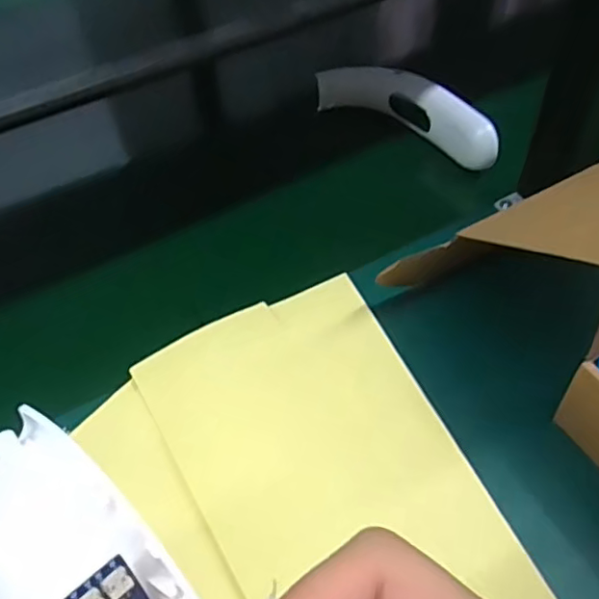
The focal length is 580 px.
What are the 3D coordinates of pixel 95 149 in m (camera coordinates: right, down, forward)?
(-0.478, -0.352, 1.352)

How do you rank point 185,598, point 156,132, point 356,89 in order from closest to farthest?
point 185,598
point 356,89
point 156,132

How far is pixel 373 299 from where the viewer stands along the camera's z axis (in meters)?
0.433

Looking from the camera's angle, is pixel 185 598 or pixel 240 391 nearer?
pixel 185 598

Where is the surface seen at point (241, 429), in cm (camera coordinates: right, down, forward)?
(-3.8, 8.5, 37.6)

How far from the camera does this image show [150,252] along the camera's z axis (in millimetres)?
501

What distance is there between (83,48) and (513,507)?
1.060m

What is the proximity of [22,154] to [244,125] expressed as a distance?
1.783 feet

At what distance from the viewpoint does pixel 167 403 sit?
0.387m

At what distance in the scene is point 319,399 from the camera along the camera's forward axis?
1.265 ft

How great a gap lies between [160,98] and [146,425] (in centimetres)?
110.4

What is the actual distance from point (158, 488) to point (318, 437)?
10.4cm

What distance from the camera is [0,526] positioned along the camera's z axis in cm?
15.8

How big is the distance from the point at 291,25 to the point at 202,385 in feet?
1.853

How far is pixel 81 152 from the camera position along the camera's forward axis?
1361mm

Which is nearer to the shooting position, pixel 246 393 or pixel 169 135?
pixel 246 393

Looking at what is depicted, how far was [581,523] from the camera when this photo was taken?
332 mm

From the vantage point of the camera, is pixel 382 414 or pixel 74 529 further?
pixel 382 414

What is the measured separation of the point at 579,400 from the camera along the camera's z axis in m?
0.330

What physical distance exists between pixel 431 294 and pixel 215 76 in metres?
1.054

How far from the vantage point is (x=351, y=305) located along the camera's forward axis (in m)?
0.425

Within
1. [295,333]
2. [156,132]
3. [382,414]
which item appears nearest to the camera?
[382,414]

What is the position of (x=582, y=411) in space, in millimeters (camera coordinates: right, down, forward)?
(163, 65, 331)
